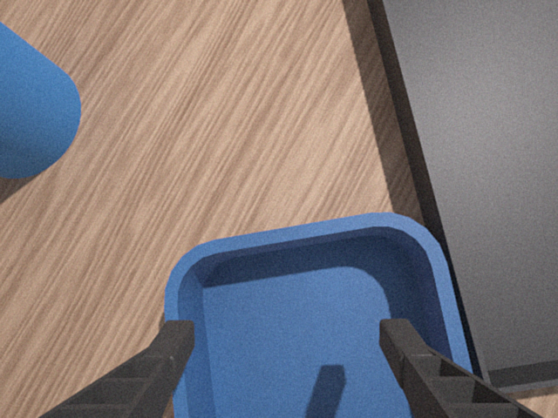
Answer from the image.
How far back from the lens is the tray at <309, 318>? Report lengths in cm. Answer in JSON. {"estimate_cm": 18.3}
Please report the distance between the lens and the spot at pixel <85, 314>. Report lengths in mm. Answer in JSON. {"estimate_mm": 201}
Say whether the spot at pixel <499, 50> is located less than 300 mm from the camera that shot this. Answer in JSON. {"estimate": true}
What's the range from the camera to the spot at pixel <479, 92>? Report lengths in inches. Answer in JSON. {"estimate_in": 7.5}
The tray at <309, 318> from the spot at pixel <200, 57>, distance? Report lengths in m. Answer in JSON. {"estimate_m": 0.149}
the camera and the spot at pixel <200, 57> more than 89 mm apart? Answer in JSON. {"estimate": true}
